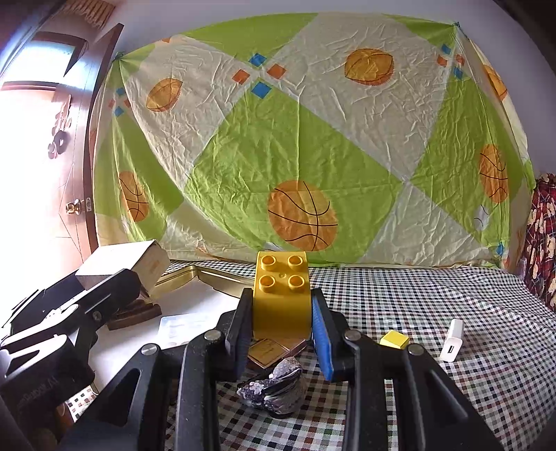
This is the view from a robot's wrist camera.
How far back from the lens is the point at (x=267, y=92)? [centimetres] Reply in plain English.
The distance between the lens and the point at (x=267, y=92) is 43.9 centimetres.
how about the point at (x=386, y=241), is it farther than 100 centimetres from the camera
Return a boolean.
false
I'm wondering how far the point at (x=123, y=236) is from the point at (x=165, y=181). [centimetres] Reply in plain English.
The estimated distance from the point at (x=123, y=236) to the point at (x=165, y=181) is 28.8 centimetres.
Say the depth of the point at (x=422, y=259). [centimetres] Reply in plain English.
In camera coordinates, the point at (x=422, y=259) has a depth of 43.0 centimetres.
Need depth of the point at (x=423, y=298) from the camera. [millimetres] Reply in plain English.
The point at (x=423, y=298) appears at a camera distance of 317 millimetres.
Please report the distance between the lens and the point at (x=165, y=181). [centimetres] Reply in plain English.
The point at (x=165, y=181) appears at a camera distance of 54.7 centimetres.
